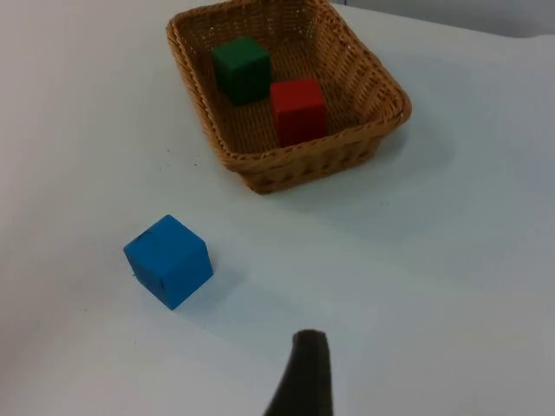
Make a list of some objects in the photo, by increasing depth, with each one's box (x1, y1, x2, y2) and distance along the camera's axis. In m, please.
1. blue cube: [124, 215, 212, 309]; 0.424 m
2. red cube: [271, 79, 327, 147]; 0.514 m
3. wicker basket: [166, 0, 411, 193]; 0.560 m
4. green cube: [212, 36, 271, 106]; 0.571 m

